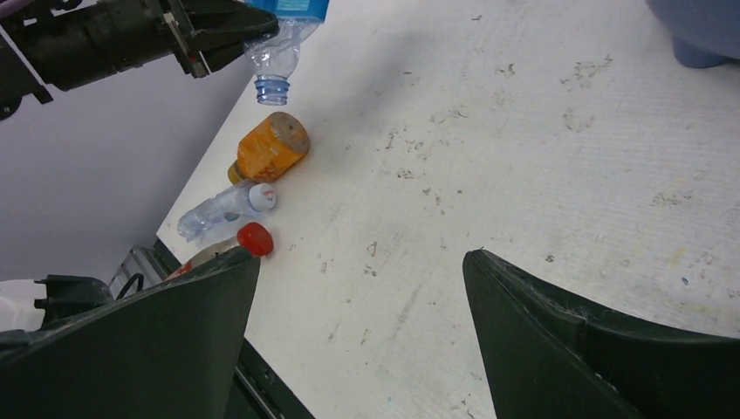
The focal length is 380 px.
- The orange bottle seen at (276,144) won't move. To reach it, does the blue-capped bottle seen at (273,52) go up or down in the image?
- down
- Along the horizontal axis, is the blue-capped bottle seen at (273,52) right of the end effector? Write 1 for yes and 0 for no.
- 0
- Do the jaws appear to the right of the orange bottle seen at (276,144)? Write 1 for yes and 0 for no.
- 1
